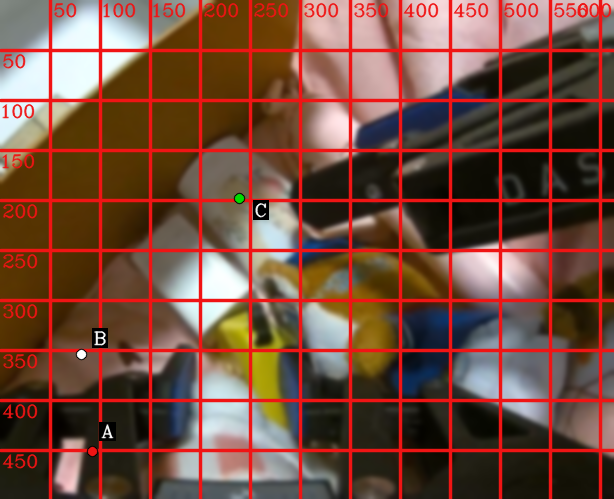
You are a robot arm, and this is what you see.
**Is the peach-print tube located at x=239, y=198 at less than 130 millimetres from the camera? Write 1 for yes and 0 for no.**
0

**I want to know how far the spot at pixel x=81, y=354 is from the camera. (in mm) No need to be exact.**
206

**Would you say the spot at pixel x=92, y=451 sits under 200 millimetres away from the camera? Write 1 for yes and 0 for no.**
1

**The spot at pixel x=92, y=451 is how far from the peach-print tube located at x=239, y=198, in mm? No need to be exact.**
172

